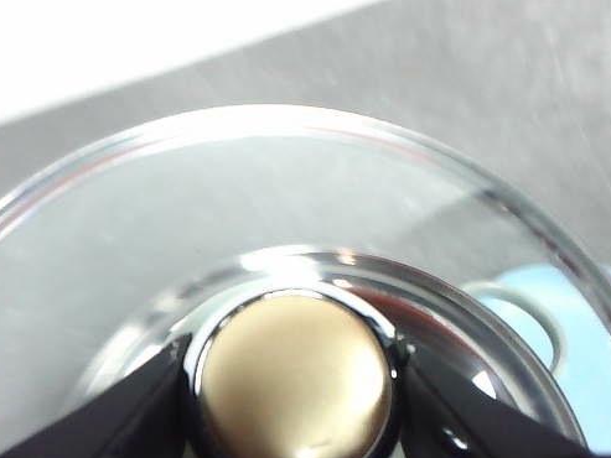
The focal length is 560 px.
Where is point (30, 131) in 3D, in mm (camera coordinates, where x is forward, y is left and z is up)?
(625, 307, 109)

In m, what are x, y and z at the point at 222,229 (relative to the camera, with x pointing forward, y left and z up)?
(0.513, 0.076, -0.001)

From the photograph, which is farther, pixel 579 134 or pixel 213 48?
pixel 213 48

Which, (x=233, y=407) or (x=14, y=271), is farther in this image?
(x=14, y=271)

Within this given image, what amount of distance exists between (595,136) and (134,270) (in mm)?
495

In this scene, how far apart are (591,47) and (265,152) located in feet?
1.482

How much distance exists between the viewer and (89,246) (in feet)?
1.660

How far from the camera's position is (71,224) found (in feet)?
1.731

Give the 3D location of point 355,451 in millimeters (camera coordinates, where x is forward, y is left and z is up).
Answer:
(97, -8, -38)

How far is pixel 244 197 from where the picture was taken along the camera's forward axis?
1.786 feet

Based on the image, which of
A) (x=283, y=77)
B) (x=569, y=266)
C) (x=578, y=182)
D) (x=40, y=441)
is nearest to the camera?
(x=40, y=441)

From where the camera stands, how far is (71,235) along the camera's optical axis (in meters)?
0.518

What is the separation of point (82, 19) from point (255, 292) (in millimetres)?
596

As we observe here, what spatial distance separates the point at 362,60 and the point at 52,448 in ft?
2.259

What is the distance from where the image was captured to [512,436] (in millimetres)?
85

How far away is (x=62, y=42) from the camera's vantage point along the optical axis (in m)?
0.612

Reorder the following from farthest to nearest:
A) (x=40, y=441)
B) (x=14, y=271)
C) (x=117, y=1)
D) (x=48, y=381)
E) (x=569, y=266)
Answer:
(x=117, y=1) > (x=14, y=271) > (x=48, y=381) > (x=569, y=266) > (x=40, y=441)

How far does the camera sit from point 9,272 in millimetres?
490

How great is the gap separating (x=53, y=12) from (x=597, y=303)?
0.590m

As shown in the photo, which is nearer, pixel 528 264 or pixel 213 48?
pixel 528 264

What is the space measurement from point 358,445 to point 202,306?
0.379ft

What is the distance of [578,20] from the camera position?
0.773m

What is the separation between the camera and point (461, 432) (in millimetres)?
88
